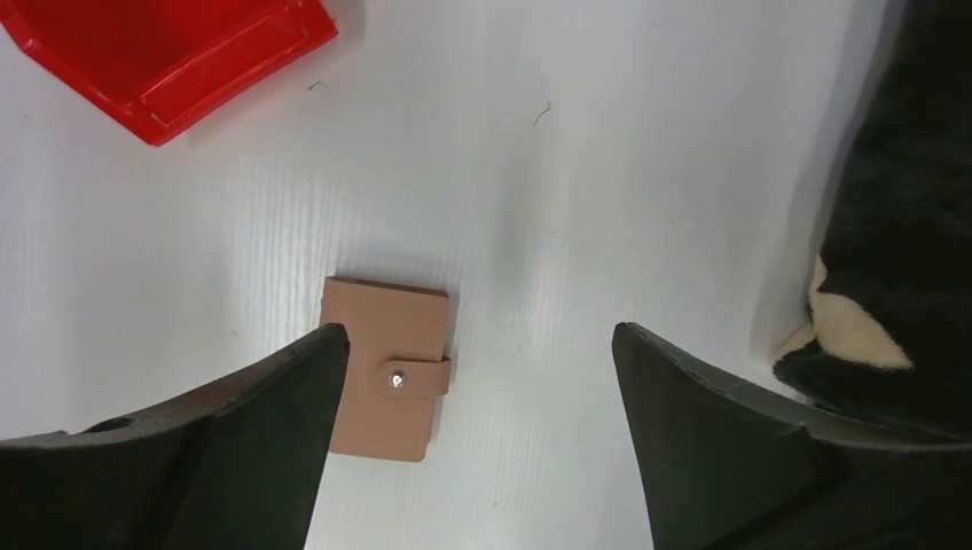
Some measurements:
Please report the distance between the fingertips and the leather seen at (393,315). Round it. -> It measures 0.16 metres.
